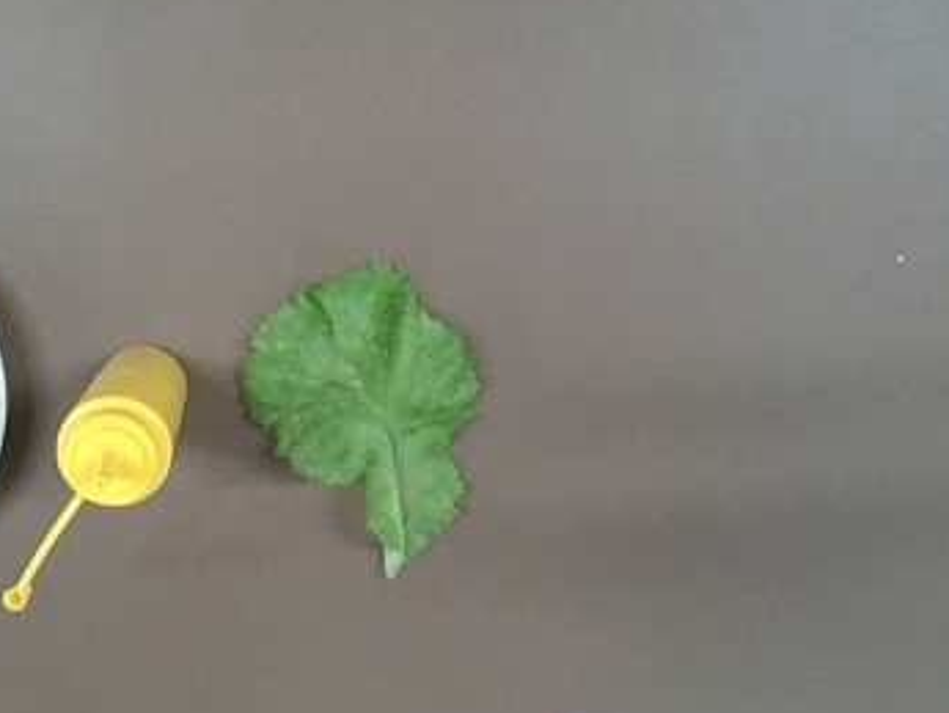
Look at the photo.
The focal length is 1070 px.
Copying the photo's arrangement of the leaf and the yellow squeeze bottle at pixel [116, 439] onto a shelf, which side would the leaf occupy, right or left? right
Counting items across the picture from one side, which side, left or right, should you count from for the yellow squeeze bottle at pixel [116, 439] to be counted before the leaf? left
